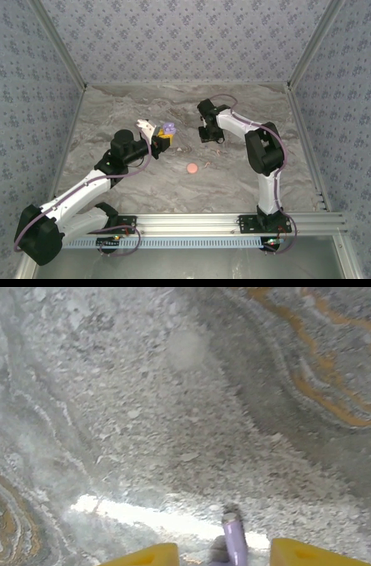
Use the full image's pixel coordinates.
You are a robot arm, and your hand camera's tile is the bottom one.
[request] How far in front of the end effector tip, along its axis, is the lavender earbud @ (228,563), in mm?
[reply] Something like 16 millimetres.
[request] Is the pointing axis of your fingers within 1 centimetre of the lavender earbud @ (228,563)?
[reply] No
